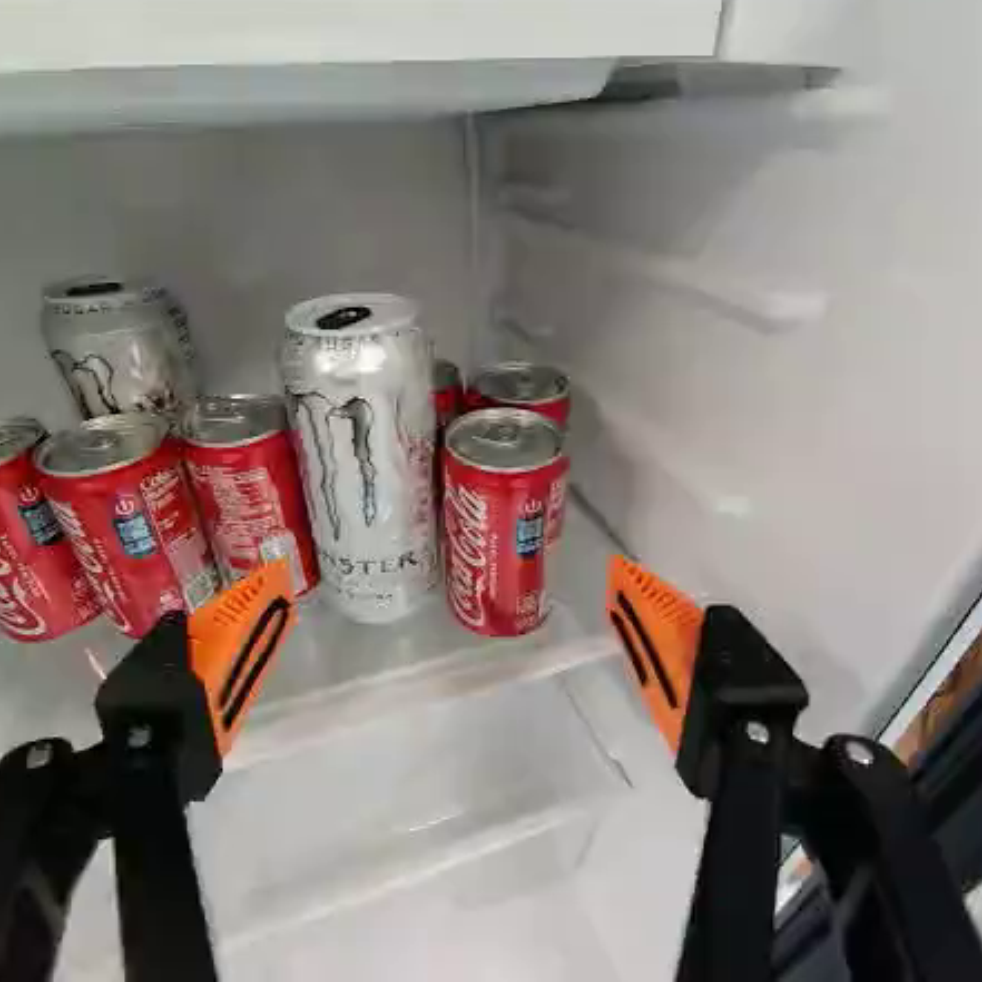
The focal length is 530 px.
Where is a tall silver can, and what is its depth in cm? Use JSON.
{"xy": [355, 359], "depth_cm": 20.5}
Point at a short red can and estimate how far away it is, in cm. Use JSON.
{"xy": [504, 475], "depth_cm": 21.7}
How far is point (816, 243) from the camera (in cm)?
17.6
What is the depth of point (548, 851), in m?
0.435
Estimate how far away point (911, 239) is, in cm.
14.9
